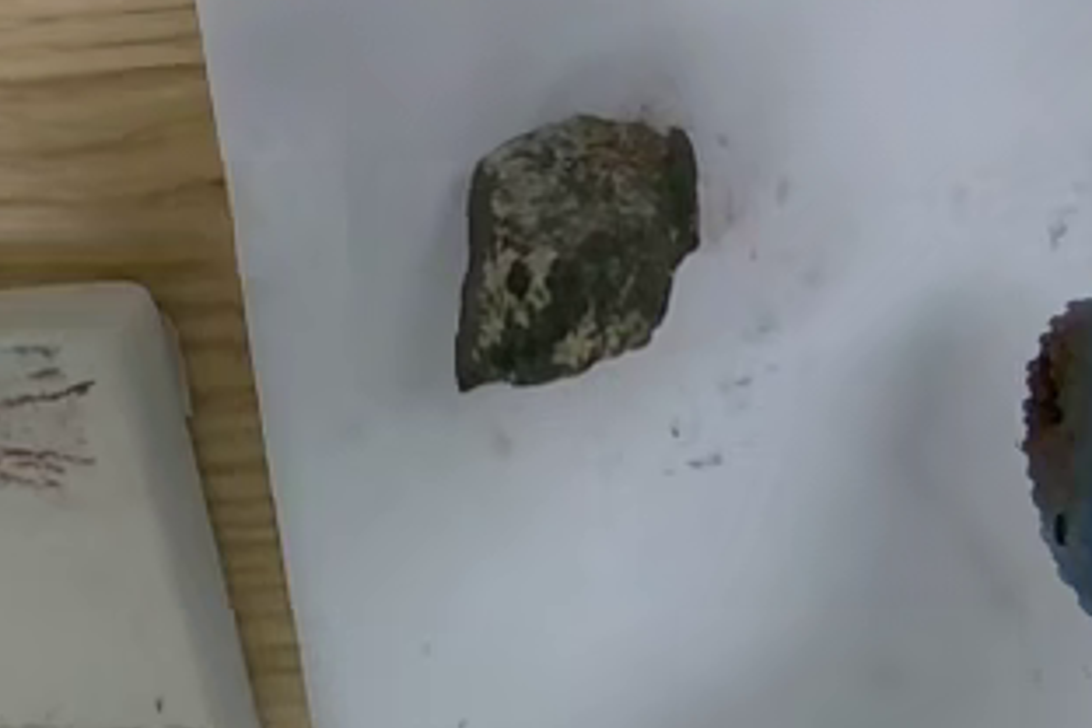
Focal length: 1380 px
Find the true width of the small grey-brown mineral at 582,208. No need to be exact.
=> 19 millimeters, roughly.
